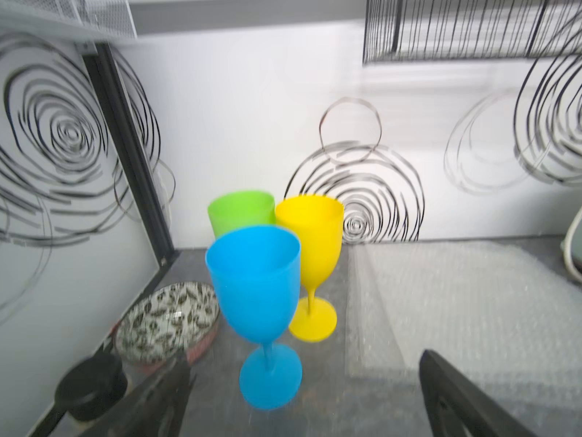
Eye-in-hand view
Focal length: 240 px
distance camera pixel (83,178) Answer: 15.2 inches
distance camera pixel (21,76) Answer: 12.4 inches
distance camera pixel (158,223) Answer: 20.7 inches
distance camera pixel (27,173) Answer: 12.4 inches
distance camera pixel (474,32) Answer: 15.1 inches
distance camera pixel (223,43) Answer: 16.6 inches
